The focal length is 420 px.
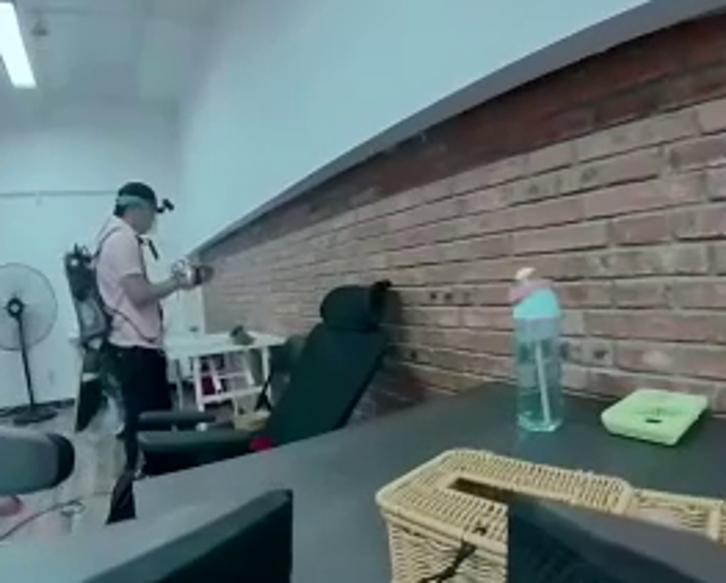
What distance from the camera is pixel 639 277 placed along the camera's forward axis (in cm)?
68.6

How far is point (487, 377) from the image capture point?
104.4 centimetres

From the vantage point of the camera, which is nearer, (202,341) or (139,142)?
(202,341)

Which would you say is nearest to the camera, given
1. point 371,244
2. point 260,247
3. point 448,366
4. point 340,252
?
point 448,366

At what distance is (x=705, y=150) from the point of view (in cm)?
55.6

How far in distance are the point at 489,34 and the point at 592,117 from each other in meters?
0.274

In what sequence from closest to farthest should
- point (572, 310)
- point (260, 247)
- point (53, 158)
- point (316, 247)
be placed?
point (572, 310)
point (316, 247)
point (260, 247)
point (53, 158)

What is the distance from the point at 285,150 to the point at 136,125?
3400 millimetres

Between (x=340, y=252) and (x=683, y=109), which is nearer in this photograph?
(x=683, y=109)

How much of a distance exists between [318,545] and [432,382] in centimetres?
87.1

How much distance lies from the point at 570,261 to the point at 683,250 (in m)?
0.239

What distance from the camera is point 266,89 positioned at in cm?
192.0

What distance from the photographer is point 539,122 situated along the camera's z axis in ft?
2.776

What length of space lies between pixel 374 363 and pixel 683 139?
0.883 m

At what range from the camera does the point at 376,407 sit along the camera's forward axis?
5.035 ft

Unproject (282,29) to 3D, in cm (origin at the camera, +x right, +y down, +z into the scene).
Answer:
(-37.6, -118.0, 170.8)

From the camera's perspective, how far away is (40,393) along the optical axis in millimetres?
3619

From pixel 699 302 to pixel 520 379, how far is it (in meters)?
0.349

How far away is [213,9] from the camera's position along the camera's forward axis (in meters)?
2.845

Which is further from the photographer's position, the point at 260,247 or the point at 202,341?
the point at 260,247

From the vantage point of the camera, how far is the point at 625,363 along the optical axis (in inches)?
28.26

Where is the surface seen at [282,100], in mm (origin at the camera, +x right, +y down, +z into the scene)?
(-360, -837, 1748)

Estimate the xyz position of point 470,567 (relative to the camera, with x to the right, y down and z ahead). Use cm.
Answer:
(7.2, 19.1, 24.9)
